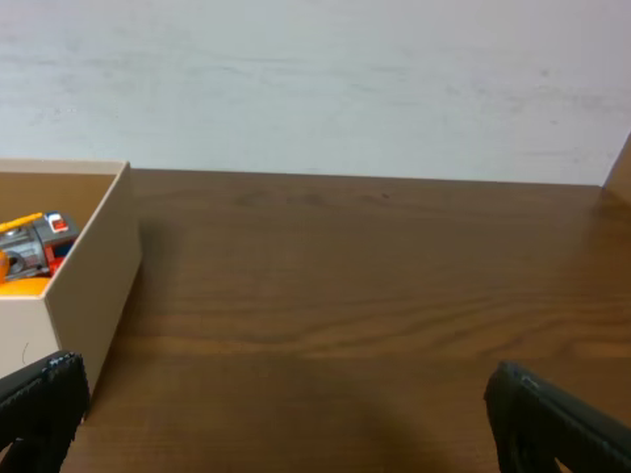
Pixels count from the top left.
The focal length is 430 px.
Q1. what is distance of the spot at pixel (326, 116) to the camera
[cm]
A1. 59.6 cm.

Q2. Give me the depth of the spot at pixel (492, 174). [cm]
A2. 66.9 cm.

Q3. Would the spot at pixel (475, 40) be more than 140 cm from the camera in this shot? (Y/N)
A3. N.

